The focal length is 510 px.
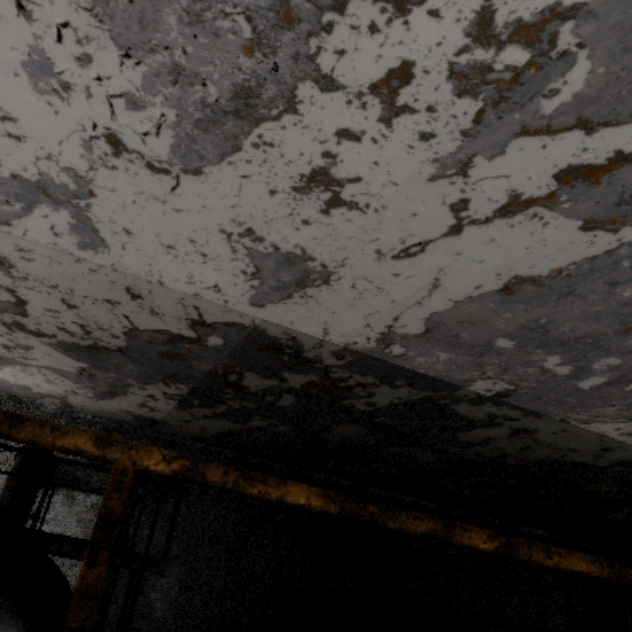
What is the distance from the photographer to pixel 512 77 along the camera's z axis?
10.2ft

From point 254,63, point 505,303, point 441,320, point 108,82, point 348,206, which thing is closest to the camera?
point 254,63

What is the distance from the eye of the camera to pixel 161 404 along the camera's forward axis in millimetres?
11141

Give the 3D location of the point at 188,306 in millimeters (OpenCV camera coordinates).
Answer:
(-1640, -121, 6463)

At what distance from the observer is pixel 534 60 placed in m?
3.00

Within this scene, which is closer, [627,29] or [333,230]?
[627,29]

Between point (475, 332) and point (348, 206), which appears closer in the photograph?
point (348, 206)

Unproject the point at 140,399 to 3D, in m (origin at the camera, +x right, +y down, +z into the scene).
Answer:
(-3.89, 1.85, 11.05)

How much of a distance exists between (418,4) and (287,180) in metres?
1.65

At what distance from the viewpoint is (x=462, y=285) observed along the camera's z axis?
5157mm

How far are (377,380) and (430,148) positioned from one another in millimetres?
4678

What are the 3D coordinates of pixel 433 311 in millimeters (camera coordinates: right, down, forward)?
(1249, -49, 5693)

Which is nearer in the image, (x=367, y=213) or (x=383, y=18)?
(x=383, y=18)

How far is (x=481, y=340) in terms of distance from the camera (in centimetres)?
614

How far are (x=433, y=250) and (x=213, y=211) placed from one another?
2010 mm

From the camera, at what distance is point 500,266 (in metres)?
4.79

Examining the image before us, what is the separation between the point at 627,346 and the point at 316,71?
460 cm

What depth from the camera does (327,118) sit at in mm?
3526

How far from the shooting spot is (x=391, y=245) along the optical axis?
4721 millimetres

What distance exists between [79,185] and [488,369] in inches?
208

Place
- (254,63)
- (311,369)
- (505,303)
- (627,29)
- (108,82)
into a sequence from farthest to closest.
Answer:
(311,369), (505,303), (108,82), (254,63), (627,29)

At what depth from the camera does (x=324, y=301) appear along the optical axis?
5.84 metres

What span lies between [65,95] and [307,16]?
190 centimetres
